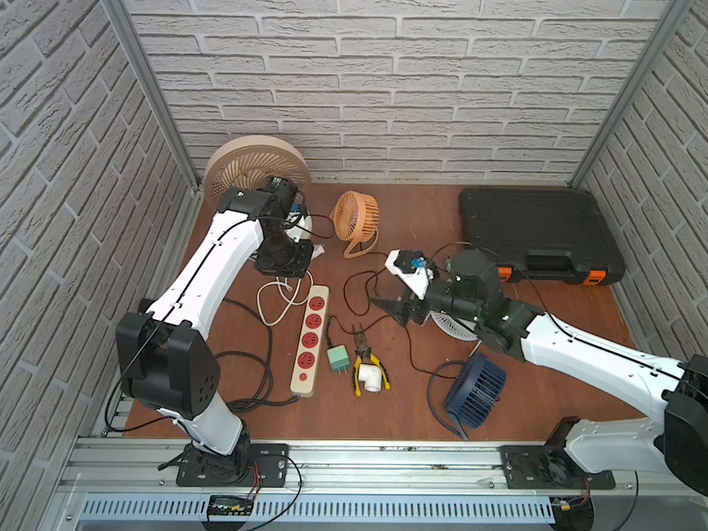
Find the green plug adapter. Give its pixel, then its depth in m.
(337, 356), 0.870 m
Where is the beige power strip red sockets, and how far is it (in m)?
(304, 377), 0.833 m
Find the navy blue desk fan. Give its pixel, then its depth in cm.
(475, 393), 71.8 cm
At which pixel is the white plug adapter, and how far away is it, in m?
(371, 374), 0.835 m
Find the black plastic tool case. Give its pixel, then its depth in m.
(552, 235), 1.002 m
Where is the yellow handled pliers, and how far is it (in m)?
(363, 355), 0.884 m
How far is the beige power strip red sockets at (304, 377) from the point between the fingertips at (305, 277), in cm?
20.9
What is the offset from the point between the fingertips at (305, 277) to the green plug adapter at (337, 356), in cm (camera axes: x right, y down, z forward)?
6.2, 17.8, 5.0
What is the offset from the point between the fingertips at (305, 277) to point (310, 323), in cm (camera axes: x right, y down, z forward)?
-0.3, 11.7, 8.8
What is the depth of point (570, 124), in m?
1.106
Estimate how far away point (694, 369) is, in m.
0.448
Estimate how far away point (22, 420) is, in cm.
65.2
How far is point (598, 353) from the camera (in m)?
0.508
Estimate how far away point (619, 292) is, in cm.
105.2
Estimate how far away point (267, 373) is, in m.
0.857
